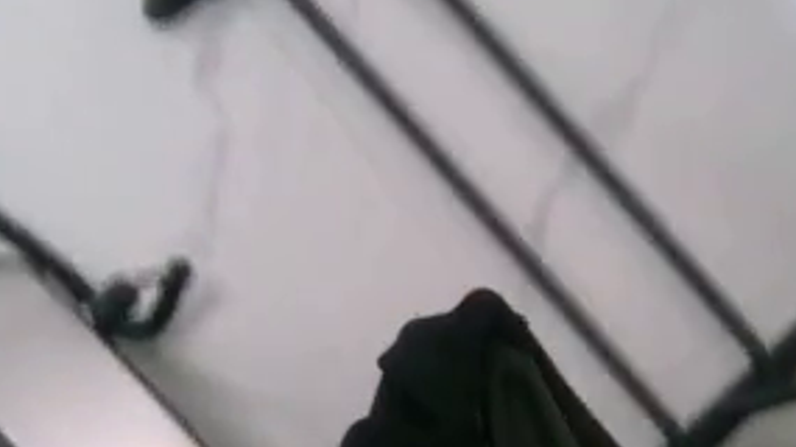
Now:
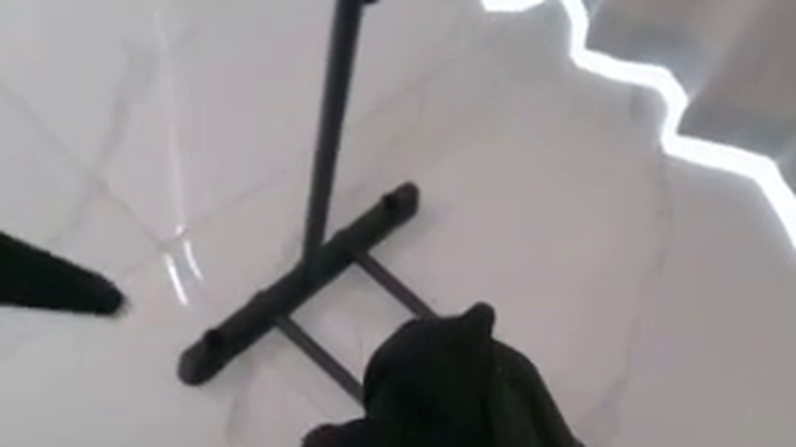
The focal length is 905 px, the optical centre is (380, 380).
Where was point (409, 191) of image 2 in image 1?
out of view
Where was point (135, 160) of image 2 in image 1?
out of view
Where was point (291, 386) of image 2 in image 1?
[273, 41]
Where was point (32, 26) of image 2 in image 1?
out of view
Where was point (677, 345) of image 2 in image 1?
[708, 45]
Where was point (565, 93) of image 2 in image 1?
out of view
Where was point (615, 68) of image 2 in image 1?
out of view
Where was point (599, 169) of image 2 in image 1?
out of view
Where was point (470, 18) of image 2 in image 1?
out of view
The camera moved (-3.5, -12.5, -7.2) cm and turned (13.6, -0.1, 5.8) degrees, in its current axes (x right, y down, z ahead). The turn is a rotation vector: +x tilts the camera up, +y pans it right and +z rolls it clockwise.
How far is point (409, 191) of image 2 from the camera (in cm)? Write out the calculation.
Same point in image 1: out of view, so can't triangulate
Estimated depth ≈ 121.5 cm
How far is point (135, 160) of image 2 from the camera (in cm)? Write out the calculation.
Same point in image 1: out of view, so can't triangulate
Estimated depth ≈ 120.4 cm
